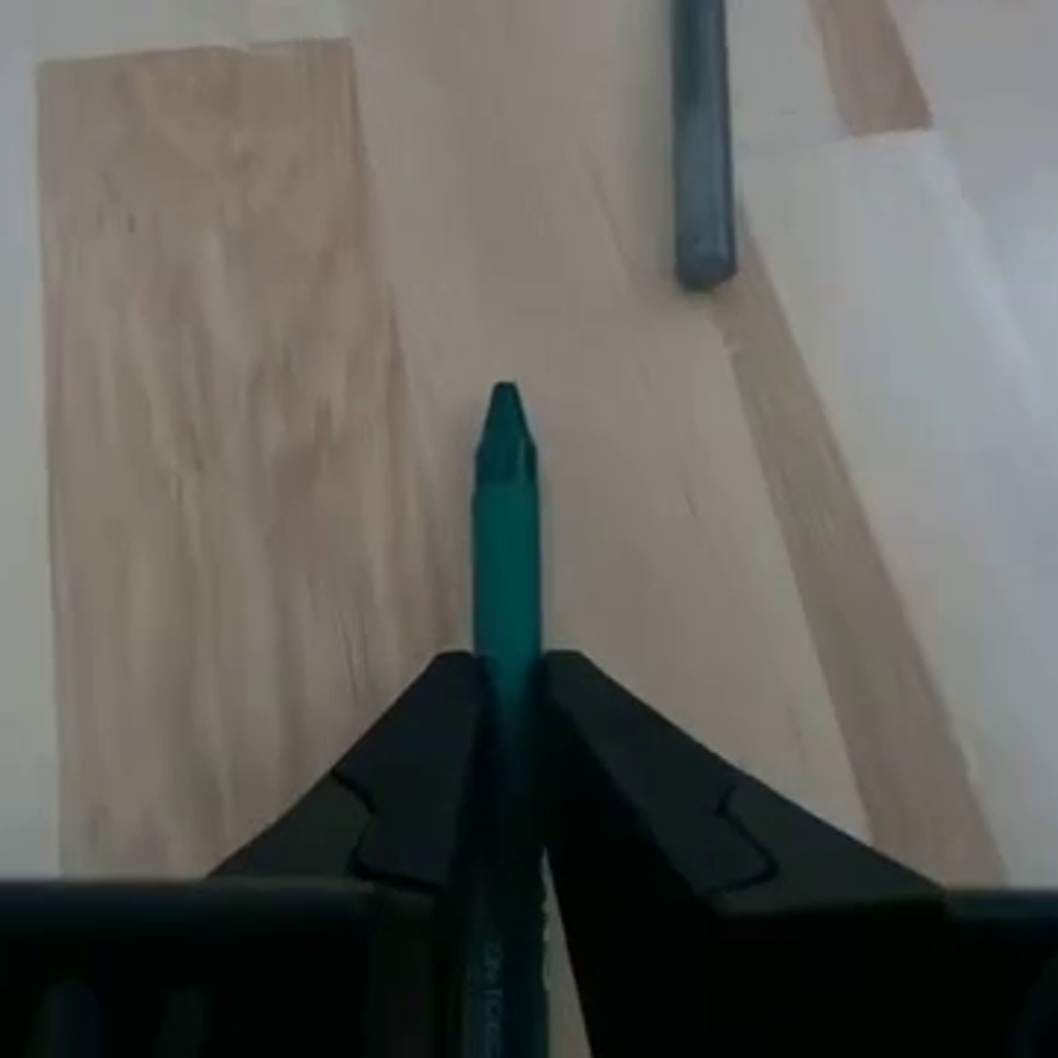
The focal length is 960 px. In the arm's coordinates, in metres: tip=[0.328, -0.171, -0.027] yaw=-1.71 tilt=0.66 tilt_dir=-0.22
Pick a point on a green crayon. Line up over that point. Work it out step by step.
Green crayon: at (501, 501)
Going straight down, the gripper lands at: (515, 706)
Offset right in the picture ≈ -0.005 m
Offset up in the picture ≈ 0.015 m
Picture right, in the arm's axes = (cos(yaw), sin(yaw)) = (cos(-1.71), sin(-1.71)) = (-0.139, -0.990)
Picture up, in the arm's axes = (-sin(yaw), cos(yaw)) = (0.990, -0.139)
Move = offset right × picture right + offset up × picture up = -0.005 × (-0.139, -0.990) + 0.015 × (0.990, -0.139) = (0.016, 0.003) m
Target = tip + move = (0.328, -0.171) + (0.016, 0.003) = (0.344, -0.168) m
Distance to move = √(0.016² + 0.003²) = 0.016 m
Lined up before moving (within 0.02 m)? 0.016 < 0.02, so yes
